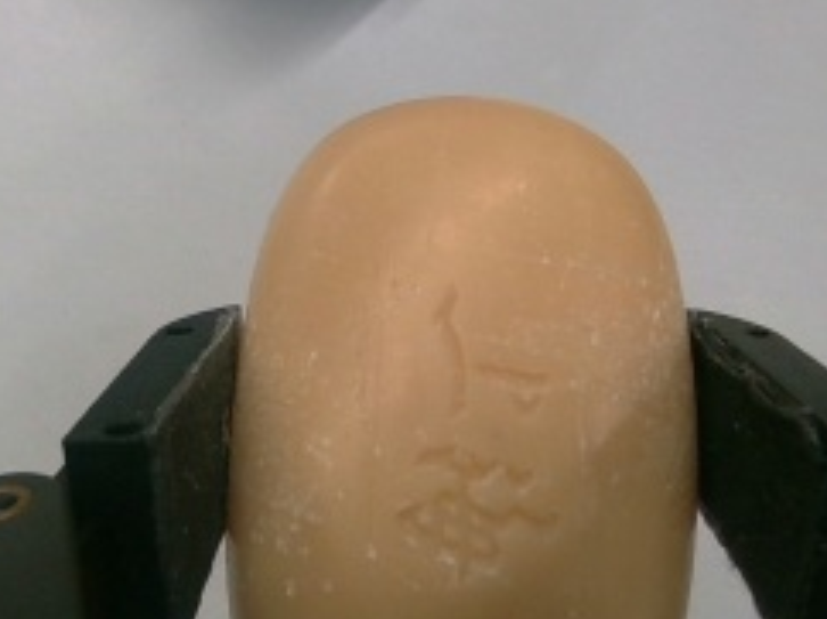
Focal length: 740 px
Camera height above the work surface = 0.185 m.
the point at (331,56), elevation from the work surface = 0.000 m.
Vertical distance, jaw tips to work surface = 0.083 m.
